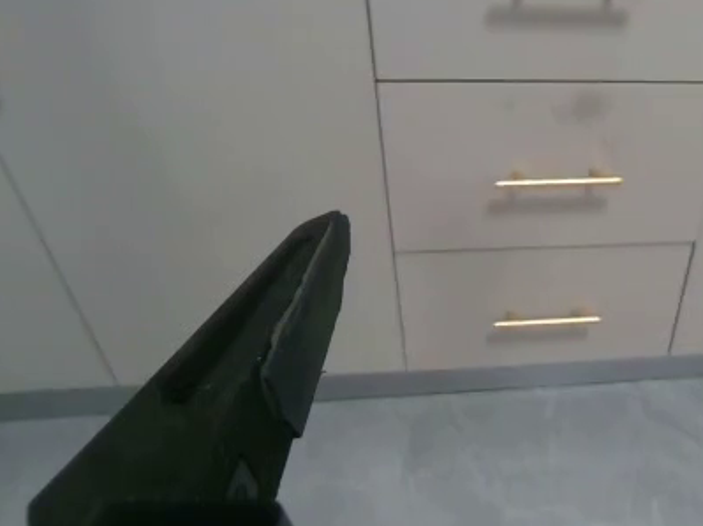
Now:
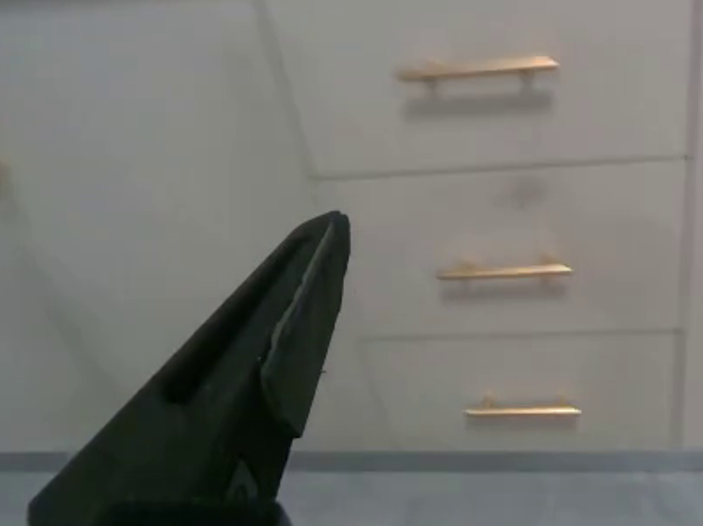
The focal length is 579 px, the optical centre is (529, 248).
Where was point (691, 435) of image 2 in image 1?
[685, 339]
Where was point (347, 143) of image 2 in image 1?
[422, 46]
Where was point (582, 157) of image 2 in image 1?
[643, 74]
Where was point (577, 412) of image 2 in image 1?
[596, 320]
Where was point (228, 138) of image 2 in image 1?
[289, 31]
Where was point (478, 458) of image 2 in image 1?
[476, 380]
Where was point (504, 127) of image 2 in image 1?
[580, 40]
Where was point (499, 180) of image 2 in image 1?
[565, 92]
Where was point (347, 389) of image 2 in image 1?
[366, 311]
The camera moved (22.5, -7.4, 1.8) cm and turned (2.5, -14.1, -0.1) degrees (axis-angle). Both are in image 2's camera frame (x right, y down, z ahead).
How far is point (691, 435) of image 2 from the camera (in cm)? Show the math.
Match in image 1: (685, 339)
Lens distortion: small
With the camera's turn undone = (685, 339) rotated by (-2.5, 14.1, 0.1) degrees = (854, 377)
Shift in x = 854 - 691 = 163 px
Pixels from centre = 854 - 529 = 325 px
Depth = (focal length · move right - pixels from centre · move ahead) / shift = (579 · 22.5 - 325 · 1.8) / 163 = (13027.5 - 585) / 163 = 12442.5 / 163 = 76.3 cm
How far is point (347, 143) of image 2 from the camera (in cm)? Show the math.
Match in image 1: (422, 46)
Lens distortion: small
With the camera's turn undone = (422, 46) rotated by (-2.5, 14.1, 0.1) degrees = (567, 77)
Shift in x = 567 - 347 = 220 px
Pixels from centre = 567 - 529 = 38 px
Depth = (focal length · move right - pixels from centre · move ahead) / shift = (579 · 22.5 - 38 · 1.8) / 220 = (13027.5 - 68.4) / 220 = 12959.1 / 220 = 58.9 cm
